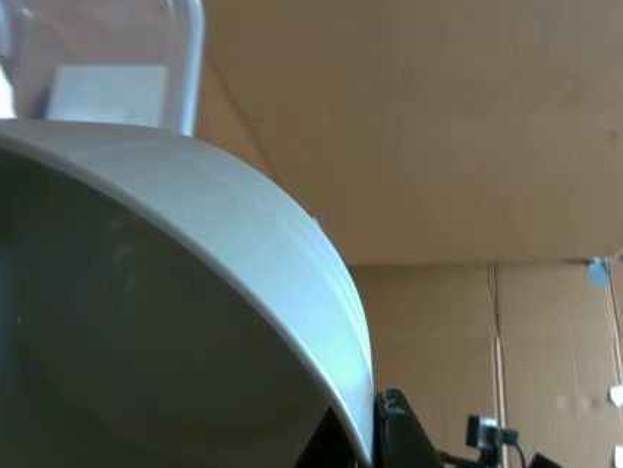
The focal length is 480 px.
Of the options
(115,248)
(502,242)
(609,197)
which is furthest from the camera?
(502,242)

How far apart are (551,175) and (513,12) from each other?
381 mm

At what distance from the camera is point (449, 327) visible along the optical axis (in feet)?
3.856

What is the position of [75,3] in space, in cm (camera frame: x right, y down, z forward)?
(-13.0, -12.9, 28.4)

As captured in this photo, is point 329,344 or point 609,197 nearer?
point 329,344

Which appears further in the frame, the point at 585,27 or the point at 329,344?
the point at 585,27

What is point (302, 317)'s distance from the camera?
72 millimetres

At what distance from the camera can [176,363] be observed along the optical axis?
0.139m

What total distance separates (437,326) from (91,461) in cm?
112.7

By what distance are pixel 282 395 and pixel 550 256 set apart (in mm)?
1176

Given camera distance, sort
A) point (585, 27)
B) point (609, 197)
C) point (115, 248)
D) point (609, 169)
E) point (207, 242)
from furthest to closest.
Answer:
1. point (609, 197)
2. point (609, 169)
3. point (585, 27)
4. point (115, 248)
5. point (207, 242)

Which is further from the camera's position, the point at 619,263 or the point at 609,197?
the point at 619,263

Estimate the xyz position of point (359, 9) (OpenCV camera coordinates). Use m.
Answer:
(0.051, -0.231, 0.488)

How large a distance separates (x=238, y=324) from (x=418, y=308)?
3.722 ft

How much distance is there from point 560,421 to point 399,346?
16.37 inches

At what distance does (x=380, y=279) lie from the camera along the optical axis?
4.126ft

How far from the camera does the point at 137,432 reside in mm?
143

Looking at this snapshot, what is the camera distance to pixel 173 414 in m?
0.143

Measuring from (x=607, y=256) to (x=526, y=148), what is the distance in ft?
2.070

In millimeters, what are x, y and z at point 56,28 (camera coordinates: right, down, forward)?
(-143, -116, 289)

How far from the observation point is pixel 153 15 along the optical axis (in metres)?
0.279

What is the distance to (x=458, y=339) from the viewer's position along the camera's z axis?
1160 millimetres

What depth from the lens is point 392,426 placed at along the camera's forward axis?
0.238 ft
